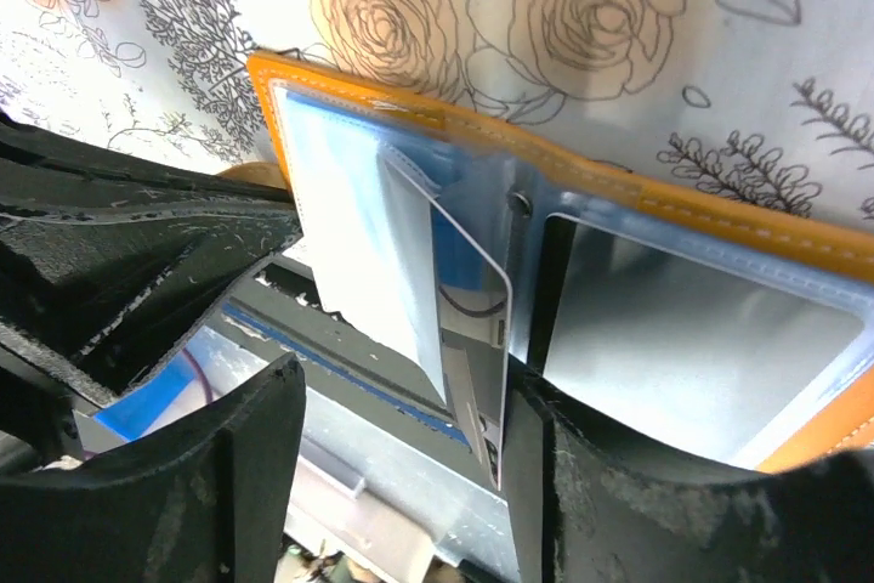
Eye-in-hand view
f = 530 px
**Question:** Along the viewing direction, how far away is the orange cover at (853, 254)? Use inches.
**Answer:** 3.3 in

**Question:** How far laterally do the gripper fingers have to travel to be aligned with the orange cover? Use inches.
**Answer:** Right 2.9 in

